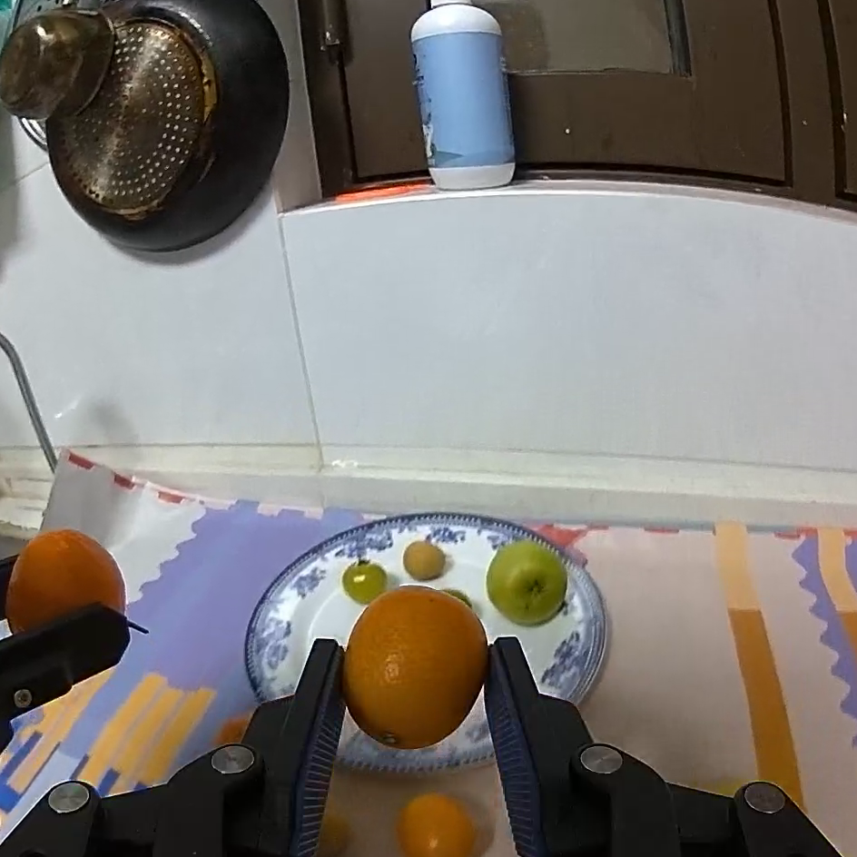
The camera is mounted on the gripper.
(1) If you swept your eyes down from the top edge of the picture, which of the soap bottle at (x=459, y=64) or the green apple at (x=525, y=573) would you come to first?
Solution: The soap bottle.
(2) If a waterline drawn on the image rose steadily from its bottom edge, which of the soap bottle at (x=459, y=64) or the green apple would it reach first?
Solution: The green apple.
